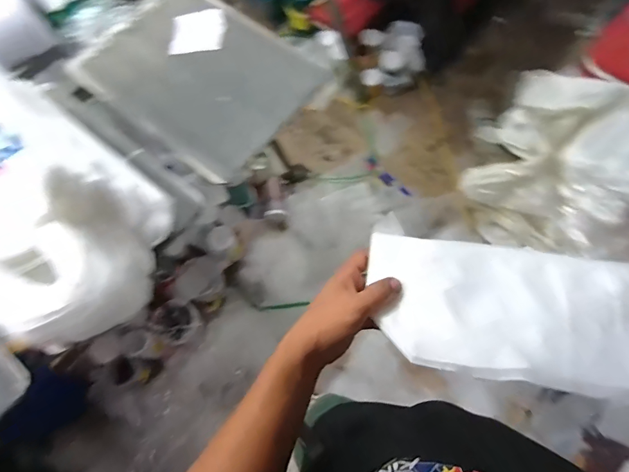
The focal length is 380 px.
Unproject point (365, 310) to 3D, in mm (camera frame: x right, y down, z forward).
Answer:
(48, 70, 360)

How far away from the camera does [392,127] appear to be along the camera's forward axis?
1815 mm

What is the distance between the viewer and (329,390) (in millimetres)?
1455

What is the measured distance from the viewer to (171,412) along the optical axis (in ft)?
4.362

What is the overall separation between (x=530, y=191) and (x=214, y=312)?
4.304ft

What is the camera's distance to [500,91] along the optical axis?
1.796 m

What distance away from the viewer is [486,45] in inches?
75.85

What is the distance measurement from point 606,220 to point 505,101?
731 millimetres

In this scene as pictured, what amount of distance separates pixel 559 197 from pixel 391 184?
2.189 feet

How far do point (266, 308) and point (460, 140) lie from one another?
4.014 ft

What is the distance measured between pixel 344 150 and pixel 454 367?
5.125 ft

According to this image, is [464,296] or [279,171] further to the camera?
[279,171]

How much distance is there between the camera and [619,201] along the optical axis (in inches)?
53.04

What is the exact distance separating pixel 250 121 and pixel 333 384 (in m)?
1.018

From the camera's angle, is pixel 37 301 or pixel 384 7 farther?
pixel 384 7

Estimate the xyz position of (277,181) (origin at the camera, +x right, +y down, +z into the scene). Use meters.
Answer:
(-0.155, -0.237, 1.658)

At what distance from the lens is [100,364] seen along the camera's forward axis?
139.7 centimetres

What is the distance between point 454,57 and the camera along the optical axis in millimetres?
1992

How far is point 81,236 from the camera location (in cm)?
54.6

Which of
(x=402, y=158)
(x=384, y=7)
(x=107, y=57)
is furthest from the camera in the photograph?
(x=384, y=7)

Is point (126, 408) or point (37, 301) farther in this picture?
point (126, 408)

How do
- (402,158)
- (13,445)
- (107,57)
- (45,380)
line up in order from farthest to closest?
(402,158), (45,380), (13,445), (107,57)

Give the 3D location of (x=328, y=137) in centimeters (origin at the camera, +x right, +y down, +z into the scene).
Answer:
(6.9, -46.3, 181.2)
